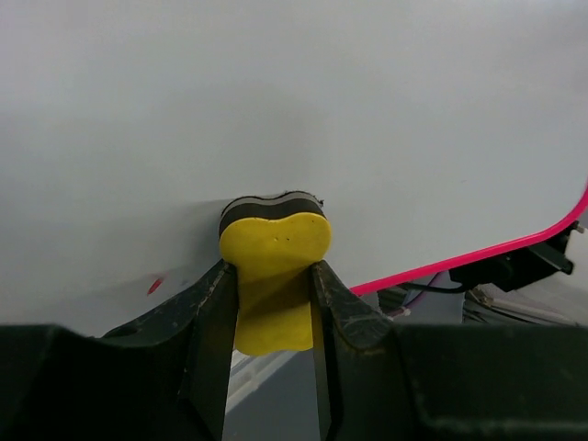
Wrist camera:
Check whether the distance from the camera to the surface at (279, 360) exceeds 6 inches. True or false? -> true
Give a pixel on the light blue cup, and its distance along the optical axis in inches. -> I can't tell, because I don't see any light blue cup.
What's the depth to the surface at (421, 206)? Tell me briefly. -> Roughly 6.0 inches from the viewpoint.
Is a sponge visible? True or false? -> true
